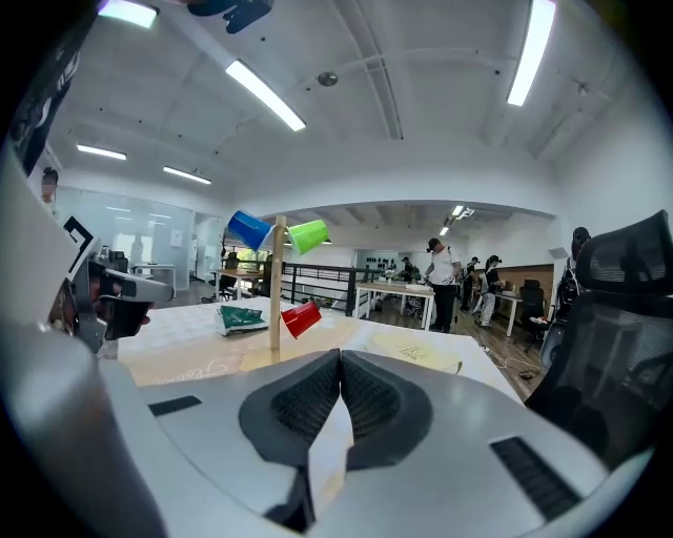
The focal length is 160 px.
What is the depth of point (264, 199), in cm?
387.4
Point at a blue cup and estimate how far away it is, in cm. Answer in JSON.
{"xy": [246, 227], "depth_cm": 26.9}
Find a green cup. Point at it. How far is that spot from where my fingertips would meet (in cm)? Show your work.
Where the fingertips would meet: pixel (329, 347), depth ≈ 10.7 cm
Green cup: pixel (307, 235), depth ≈ 31.8 cm
Forward = object depth − fingertip depth = 31.8 − 10.7 = 21.1 cm
Right of the fingertips ≈ -5.8 cm
Down from the fingertips ≈ -12.8 cm
Straight-line distance = √(forward² + right² + down²) = √(21.1² + (-5.8)² + (-12.8)²) = 25.4 cm
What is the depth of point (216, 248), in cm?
479.5
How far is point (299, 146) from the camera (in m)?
3.057
